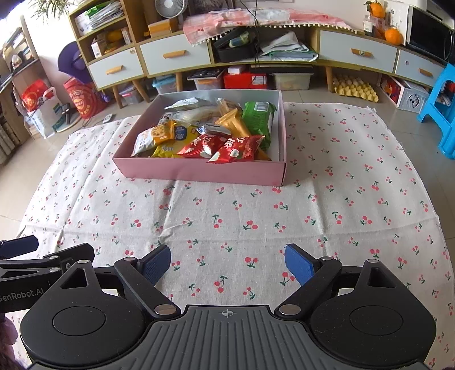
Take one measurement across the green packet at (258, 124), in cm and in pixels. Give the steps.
True size ≈ 4.1 cm
Opposite edges: (243, 122), (271, 127)
Apparent size = √((271 - 243)² + (127 - 122)²) = 28 px
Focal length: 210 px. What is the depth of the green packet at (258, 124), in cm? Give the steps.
Distance from the camera = focal length × true size / apparent size = 210 × 4.1 / 28 = 30.7 cm
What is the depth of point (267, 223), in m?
0.244
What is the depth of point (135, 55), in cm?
87.2
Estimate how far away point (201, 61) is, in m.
0.913
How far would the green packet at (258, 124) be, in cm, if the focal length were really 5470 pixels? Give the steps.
Distance from the camera = focal length × true size / apparent size = 5470 × 4.1 / 28 = 801.0 cm
